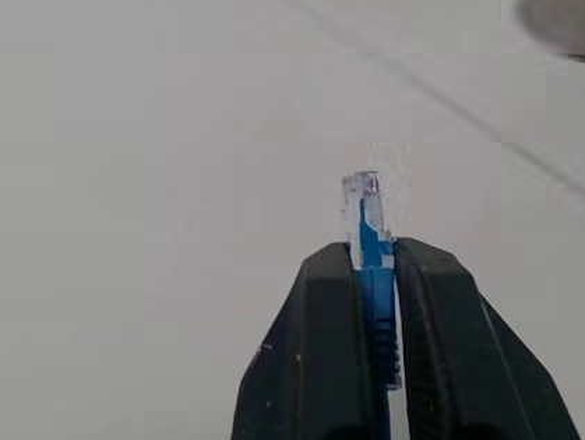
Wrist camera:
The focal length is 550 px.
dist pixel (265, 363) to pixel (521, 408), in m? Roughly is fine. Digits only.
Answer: 0.03
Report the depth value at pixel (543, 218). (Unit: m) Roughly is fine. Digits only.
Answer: 0.20
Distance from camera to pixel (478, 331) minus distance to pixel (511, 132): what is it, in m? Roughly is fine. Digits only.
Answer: -0.16
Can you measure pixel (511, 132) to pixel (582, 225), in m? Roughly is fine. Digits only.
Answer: 0.05
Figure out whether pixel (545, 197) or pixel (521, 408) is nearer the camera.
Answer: pixel (521, 408)
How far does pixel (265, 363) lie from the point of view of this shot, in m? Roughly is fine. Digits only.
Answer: 0.07
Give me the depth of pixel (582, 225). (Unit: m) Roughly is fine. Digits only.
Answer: 0.20
